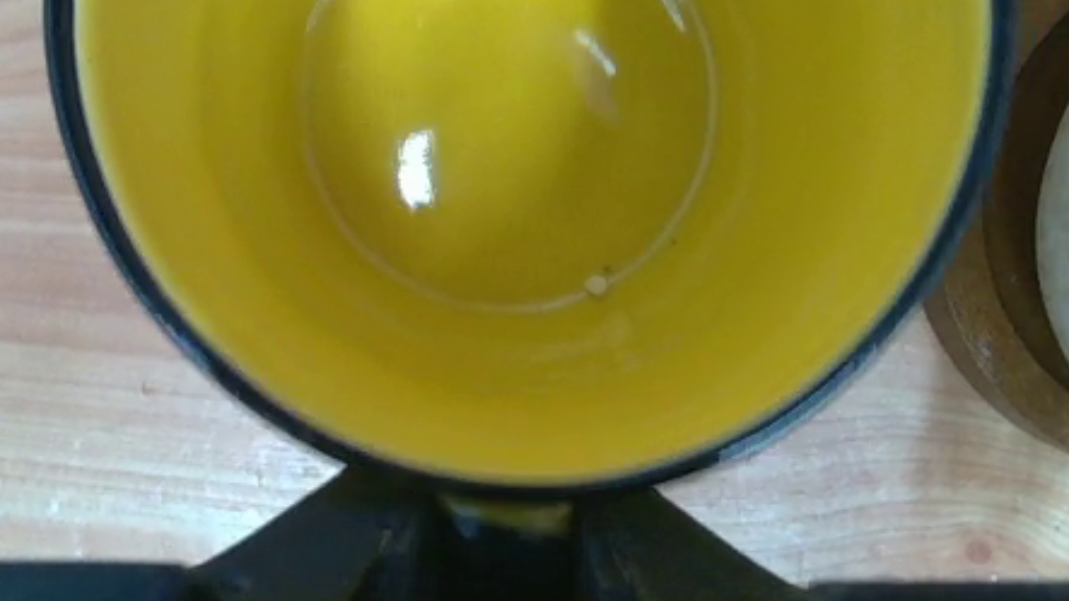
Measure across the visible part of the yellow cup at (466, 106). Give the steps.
True size ≈ 8.8 cm
Endpoints: (59, 106), (1002, 106)
Size in the image = 1002 - 59 = 943 px
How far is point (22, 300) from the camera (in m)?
0.18
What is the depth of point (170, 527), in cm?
18.5
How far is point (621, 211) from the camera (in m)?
0.14
